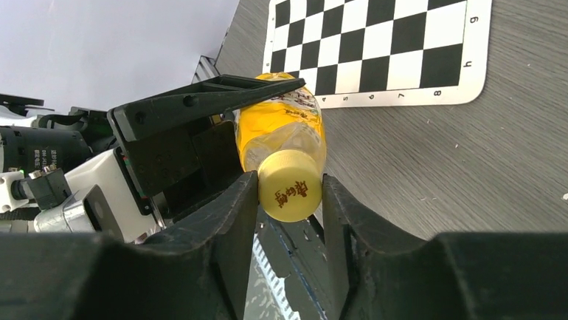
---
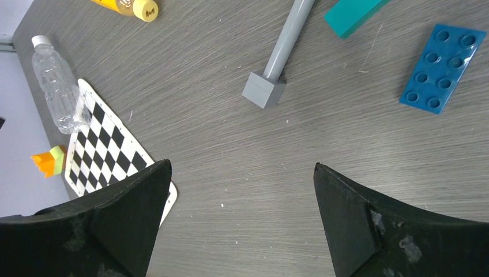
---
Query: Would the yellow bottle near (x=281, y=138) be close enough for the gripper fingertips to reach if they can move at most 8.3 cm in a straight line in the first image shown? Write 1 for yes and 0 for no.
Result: 1
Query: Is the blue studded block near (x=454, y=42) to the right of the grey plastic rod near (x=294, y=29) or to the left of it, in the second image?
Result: Right
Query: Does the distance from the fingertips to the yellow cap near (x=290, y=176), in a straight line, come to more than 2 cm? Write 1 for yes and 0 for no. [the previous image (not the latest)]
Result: 0
